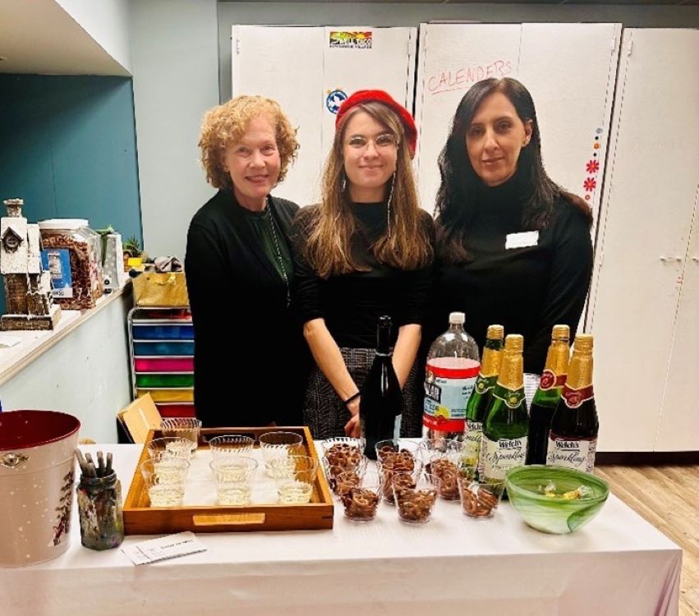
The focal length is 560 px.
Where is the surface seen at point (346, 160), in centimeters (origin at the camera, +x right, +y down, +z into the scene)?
(-1, -47, 180)

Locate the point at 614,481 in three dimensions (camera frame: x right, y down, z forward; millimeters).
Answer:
(1363, 893, 2902)

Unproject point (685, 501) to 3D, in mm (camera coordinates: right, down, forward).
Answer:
(1615, 930, 2715)

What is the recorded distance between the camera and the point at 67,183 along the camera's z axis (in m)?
3.11

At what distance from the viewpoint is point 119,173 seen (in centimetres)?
311

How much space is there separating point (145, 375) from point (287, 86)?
155 centimetres

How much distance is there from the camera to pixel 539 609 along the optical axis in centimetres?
94

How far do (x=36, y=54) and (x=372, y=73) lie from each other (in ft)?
5.00

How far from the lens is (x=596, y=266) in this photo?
2854 mm

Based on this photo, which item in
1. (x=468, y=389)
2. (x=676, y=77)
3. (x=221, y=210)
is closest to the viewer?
(x=468, y=389)

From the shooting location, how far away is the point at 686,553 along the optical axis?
7.34 feet

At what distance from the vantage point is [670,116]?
2.74 metres

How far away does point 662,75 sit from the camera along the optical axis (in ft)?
8.86

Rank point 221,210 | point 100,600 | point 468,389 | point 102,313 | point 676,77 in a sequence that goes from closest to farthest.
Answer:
1. point 100,600
2. point 468,389
3. point 221,210
4. point 102,313
5. point 676,77

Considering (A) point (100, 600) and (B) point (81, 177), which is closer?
(A) point (100, 600)

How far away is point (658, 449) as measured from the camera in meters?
3.06

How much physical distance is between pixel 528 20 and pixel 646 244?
1377 millimetres

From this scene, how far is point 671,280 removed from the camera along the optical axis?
2.88 metres

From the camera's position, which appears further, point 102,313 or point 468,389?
point 102,313

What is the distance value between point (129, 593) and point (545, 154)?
8.39 feet

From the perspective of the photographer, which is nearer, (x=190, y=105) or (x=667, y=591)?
(x=667, y=591)

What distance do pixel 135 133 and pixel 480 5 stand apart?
78.8 inches

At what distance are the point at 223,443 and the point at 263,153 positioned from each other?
38.4 inches
